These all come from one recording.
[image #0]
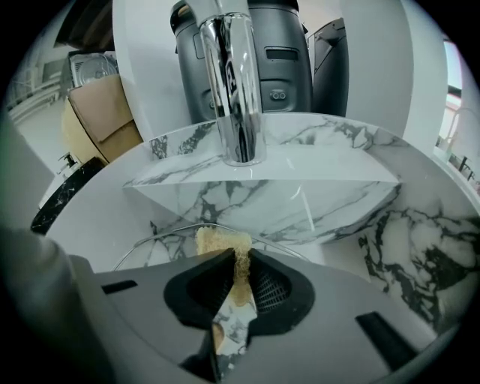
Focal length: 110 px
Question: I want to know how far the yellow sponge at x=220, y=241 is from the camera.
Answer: 0.108m.

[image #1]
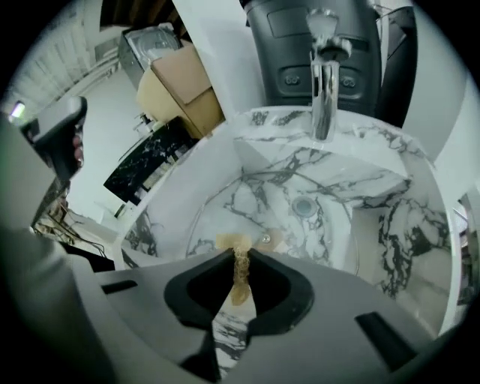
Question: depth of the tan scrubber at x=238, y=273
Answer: 0.097m.

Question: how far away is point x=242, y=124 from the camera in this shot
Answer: 0.271m.

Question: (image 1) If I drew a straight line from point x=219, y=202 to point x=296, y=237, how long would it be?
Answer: 0.204m.

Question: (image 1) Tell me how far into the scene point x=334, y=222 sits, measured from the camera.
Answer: 0.201m.

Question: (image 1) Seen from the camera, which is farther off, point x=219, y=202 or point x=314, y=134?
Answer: Point x=219, y=202.

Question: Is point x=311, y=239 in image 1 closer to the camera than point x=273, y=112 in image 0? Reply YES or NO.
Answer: YES.

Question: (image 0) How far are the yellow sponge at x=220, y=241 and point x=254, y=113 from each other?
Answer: 0.123m.

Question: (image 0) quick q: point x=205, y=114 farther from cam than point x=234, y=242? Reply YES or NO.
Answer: YES.

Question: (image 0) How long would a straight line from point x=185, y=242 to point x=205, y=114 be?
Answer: 0.463m.

